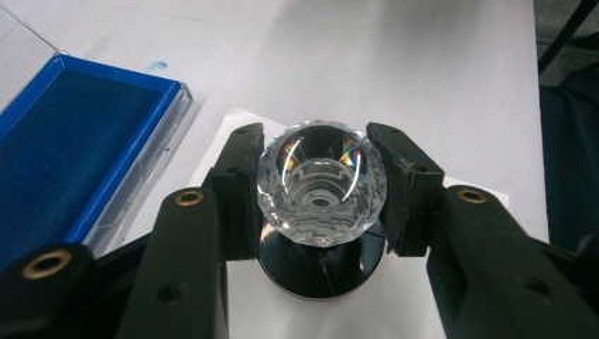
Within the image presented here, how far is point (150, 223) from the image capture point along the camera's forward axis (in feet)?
0.488

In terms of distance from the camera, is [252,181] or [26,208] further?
[26,208]

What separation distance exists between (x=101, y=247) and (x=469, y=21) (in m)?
0.252

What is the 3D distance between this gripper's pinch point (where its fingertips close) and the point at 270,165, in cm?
2.2

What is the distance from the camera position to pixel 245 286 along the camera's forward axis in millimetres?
134

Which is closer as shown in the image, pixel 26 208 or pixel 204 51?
pixel 26 208

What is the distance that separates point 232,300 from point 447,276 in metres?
0.092

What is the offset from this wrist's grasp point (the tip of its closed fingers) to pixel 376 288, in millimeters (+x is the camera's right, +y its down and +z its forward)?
(28, 56, 24)

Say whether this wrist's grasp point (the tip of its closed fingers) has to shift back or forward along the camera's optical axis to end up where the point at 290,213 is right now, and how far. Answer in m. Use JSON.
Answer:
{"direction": "back", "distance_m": 0.024}

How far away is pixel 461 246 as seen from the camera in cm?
6.4

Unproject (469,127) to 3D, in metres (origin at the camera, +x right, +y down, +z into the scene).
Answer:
(0.092, -0.023, 0.166)

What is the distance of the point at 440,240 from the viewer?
76 mm

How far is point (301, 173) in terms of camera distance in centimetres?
9.0

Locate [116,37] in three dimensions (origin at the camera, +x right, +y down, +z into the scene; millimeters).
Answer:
(-127, -92, 210)

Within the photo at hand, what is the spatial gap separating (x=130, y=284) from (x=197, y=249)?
2.0 centimetres

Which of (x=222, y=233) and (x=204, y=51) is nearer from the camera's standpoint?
(x=222, y=233)

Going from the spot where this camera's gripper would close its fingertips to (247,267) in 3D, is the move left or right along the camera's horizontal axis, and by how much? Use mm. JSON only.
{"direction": "left", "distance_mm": 28}

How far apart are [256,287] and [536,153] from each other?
0.508 feet

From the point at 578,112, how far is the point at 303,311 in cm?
26.0

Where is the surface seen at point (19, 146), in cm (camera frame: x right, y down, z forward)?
(-14.3, -1.2, 15.5)

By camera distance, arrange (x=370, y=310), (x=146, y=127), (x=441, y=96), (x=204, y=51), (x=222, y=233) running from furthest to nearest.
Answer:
(x=204, y=51) → (x=441, y=96) → (x=146, y=127) → (x=370, y=310) → (x=222, y=233)

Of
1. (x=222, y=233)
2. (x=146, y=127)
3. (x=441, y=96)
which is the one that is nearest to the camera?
(x=222, y=233)

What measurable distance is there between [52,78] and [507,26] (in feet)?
0.926

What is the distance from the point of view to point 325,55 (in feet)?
0.634

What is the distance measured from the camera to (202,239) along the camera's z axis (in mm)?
63

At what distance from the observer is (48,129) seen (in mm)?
159

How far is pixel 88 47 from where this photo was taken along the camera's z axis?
0.207 metres
